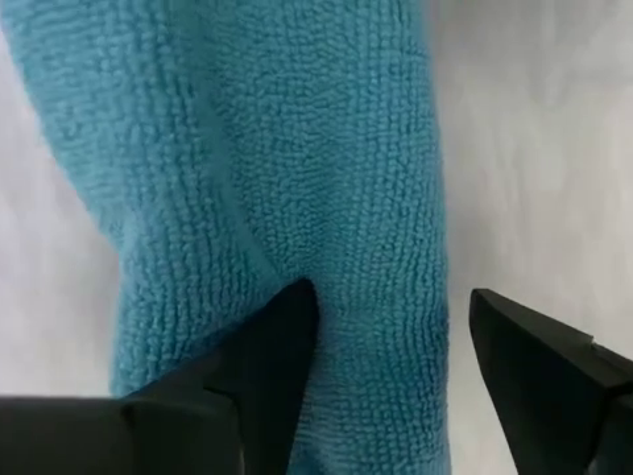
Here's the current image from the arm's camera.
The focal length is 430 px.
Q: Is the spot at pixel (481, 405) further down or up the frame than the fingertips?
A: In the frame, the spot at pixel (481, 405) appears further down.
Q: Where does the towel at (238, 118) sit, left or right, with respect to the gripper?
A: Left, that's it.
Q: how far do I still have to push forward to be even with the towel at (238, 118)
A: I'd say 1.0 cm.
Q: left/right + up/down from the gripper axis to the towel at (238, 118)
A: You'd move 3.8 cm left and 4.8 cm up.
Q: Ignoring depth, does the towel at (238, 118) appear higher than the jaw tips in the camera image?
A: Yes.
